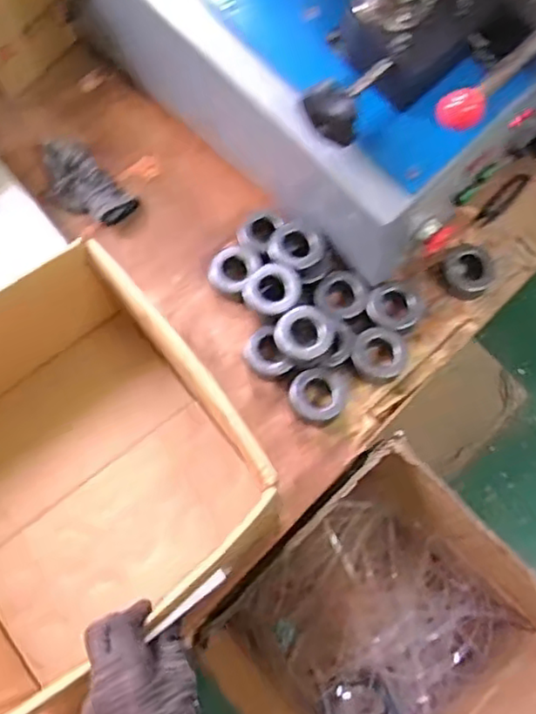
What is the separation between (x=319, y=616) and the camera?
0.917m

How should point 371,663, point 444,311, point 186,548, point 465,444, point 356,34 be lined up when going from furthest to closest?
point 465,444
point 371,663
point 444,311
point 186,548
point 356,34

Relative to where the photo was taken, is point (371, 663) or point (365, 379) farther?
point (371, 663)

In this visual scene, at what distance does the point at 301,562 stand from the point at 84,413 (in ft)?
1.232

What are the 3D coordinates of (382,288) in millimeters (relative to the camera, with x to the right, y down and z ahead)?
(135, -82, 773)

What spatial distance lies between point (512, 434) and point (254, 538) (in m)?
0.833

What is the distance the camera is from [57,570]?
70.1 centimetres

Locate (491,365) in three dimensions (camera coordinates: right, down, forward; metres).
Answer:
(0.468, 0.015, 1.379)

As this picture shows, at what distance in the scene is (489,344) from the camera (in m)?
1.395

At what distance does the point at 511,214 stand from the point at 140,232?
18.92 inches

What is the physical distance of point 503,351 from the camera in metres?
1.392

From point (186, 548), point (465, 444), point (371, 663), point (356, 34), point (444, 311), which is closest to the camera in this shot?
point (356, 34)

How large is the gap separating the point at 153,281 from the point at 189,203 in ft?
0.375

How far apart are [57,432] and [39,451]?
29 millimetres

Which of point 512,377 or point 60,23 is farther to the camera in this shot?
point 512,377

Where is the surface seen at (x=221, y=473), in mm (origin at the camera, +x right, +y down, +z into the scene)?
(-51, 125, 717)

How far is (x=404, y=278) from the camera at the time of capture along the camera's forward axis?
82.0 centimetres

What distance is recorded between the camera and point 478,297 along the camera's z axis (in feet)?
2.550

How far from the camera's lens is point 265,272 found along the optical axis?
73.8 cm

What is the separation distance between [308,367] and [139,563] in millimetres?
278

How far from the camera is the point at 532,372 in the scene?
4.559 ft

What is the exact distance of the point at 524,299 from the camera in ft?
4.618

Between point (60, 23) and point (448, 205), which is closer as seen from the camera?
point (448, 205)
